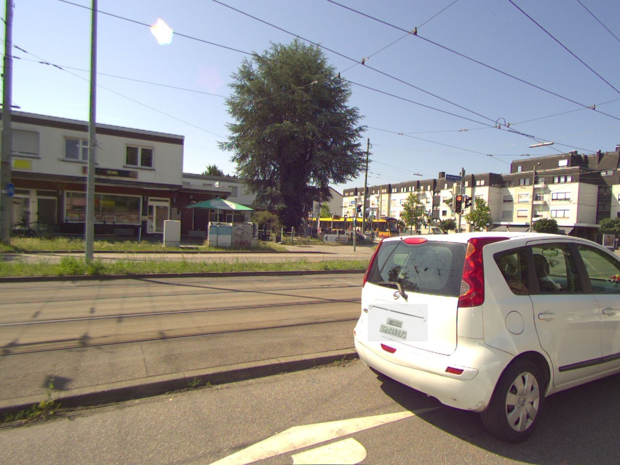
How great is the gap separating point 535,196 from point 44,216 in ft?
227

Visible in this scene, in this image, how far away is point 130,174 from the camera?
25153 millimetres

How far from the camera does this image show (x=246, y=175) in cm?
3726

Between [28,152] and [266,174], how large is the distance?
20244 millimetres

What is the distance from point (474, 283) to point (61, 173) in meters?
26.6

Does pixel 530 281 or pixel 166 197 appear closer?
pixel 530 281

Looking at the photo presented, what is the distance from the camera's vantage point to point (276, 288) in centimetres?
882

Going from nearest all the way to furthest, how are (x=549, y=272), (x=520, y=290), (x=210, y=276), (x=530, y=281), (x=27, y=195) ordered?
(x=520, y=290)
(x=549, y=272)
(x=530, y=281)
(x=210, y=276)
(x=27, y=195)

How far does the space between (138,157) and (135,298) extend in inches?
825

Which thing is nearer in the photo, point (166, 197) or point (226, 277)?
point (226, 277)

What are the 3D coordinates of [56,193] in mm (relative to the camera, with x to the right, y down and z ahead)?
(-16211, -2369, 25320)

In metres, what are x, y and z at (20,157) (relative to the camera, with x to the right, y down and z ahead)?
(-16.56, -4.10, 22.73)

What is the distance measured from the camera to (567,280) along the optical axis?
3393 mm

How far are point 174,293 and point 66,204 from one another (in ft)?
88.4

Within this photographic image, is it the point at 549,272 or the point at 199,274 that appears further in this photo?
the point at 199,274

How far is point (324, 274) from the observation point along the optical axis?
11552 mm

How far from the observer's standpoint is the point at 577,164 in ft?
196

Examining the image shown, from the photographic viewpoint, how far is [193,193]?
3038 cm

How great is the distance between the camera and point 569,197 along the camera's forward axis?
6005cm

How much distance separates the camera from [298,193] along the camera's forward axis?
125 feet

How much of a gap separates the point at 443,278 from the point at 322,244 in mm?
24464

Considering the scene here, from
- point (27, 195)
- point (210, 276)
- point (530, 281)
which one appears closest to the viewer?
point (530, 281)

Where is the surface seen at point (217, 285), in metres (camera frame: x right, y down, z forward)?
(-2.13, 1.18, 8.90)
